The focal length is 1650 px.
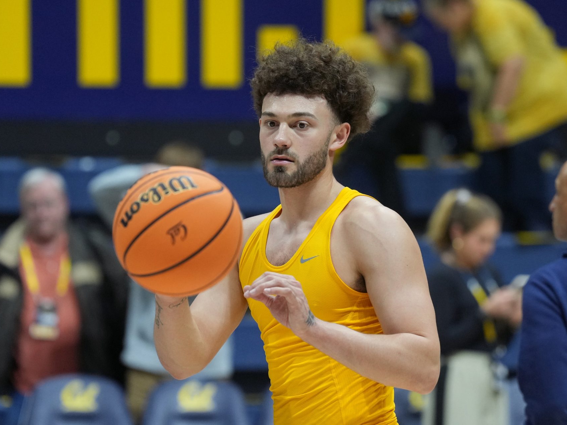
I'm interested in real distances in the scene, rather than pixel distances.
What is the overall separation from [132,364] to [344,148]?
11.4 ft

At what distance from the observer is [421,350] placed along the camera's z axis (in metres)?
4.74

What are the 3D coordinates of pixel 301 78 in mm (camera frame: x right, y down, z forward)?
(59, -434, 5348)

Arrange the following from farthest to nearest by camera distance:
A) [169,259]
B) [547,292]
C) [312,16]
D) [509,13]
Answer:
[312,16] > [509,13] > [547,292] > [169,259]

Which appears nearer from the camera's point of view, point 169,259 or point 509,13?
point 169,259

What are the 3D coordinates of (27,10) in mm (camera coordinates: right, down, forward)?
(-2222, -1754, 14299)

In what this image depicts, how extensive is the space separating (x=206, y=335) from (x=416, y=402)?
4825 millimetres

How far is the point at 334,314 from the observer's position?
16.8 ft

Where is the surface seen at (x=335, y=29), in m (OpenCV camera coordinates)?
(0.47, -1.64, 14.82)

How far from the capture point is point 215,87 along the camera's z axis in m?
14.8

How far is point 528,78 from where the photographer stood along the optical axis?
42.2 ft

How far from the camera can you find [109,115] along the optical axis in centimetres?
1465

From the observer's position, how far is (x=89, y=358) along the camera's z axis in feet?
34.4

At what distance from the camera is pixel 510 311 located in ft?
29.8

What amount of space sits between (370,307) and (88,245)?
596 centimetres

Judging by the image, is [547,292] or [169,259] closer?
[169,259]

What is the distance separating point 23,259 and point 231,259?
5.92m

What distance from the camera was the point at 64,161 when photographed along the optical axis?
14.3m

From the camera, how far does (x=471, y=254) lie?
374 inches

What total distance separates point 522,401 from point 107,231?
506 centimetres

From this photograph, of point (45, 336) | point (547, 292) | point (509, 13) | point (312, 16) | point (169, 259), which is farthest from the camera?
point (312, 16)

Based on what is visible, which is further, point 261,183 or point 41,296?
point 261,183

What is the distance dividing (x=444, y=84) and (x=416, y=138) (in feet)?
4.02
